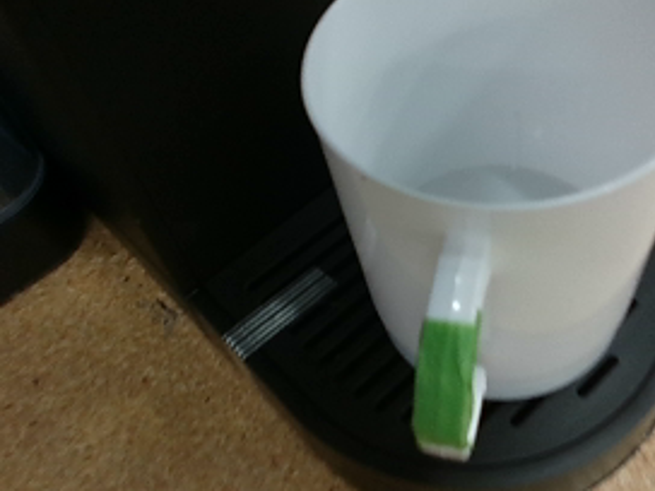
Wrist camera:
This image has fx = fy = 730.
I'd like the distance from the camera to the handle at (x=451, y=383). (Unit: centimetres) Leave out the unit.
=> 10.9
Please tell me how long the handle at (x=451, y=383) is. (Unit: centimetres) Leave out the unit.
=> 3.5
